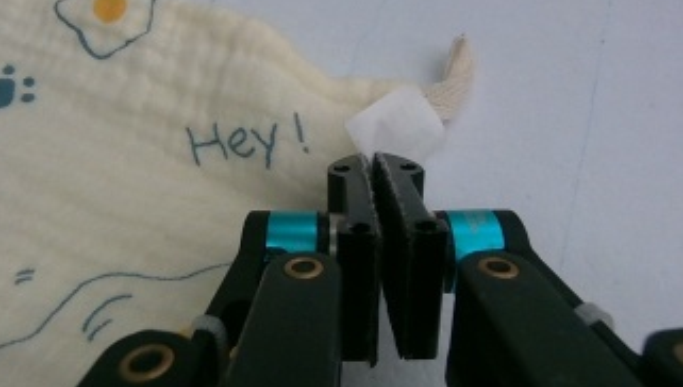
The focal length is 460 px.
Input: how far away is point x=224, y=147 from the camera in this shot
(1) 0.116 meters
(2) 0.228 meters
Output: (1) 0.116 meters
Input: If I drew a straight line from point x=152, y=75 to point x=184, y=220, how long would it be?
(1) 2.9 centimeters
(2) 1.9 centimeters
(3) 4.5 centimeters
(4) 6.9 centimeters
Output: (3) 4.5 centimeters
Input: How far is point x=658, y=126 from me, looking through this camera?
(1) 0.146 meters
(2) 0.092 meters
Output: (1) 0.146 meters
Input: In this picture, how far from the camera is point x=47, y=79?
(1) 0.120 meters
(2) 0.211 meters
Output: (1) 0.120 meters
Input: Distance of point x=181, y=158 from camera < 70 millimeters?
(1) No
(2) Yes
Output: (1) No
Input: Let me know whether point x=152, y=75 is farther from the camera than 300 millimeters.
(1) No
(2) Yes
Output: (1) No
